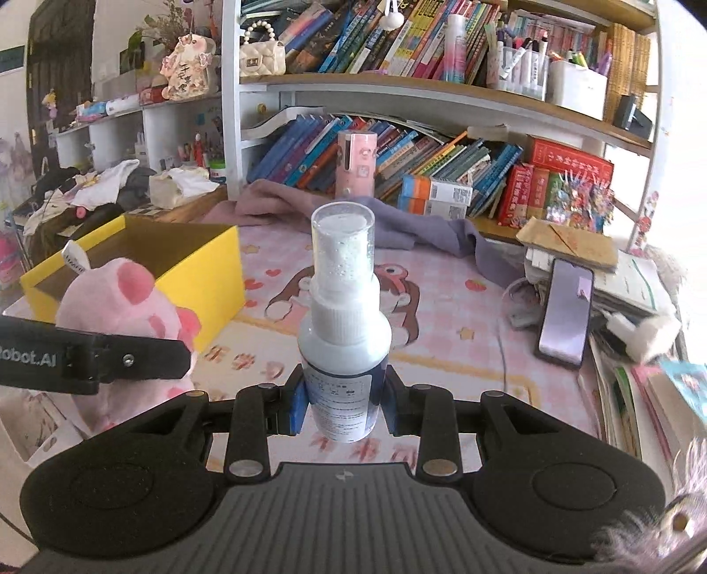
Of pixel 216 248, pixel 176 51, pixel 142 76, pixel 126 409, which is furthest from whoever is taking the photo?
pixel 142 76

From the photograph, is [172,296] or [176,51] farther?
[176,51]

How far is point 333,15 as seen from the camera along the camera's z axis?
0.53 metres

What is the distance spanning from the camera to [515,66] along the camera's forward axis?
1.372ft

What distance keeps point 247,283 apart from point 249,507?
47.0cm

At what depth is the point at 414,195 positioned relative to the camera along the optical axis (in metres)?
0.64

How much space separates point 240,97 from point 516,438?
810 mm

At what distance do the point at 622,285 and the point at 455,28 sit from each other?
0.55 m

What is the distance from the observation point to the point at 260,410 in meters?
0.08

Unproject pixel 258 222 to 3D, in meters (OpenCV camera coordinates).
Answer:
(-0.180, -0.154, 0.677)

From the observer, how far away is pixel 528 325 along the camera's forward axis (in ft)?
1.39

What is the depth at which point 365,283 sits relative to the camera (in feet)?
0.28

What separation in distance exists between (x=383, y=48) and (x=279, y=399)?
0.72 metres

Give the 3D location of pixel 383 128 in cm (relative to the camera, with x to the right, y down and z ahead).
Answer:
(8.8, -35.9, 64.5)

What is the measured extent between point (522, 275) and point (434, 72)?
17.51 inches

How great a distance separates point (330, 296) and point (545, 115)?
711mm

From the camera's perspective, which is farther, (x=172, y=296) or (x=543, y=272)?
(x=543, y=272)

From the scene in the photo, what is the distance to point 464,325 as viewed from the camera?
42.5cm

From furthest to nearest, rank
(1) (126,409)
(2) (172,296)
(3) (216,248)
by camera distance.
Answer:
(3) (216,248) > (2) (172,296) > (1) (126,409)

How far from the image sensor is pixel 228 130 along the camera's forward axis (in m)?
0.67

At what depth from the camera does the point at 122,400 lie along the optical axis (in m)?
0.11

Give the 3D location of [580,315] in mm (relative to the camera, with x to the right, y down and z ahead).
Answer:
(327, 29, 368)

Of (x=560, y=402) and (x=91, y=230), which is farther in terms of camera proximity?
(x=91, y=230)
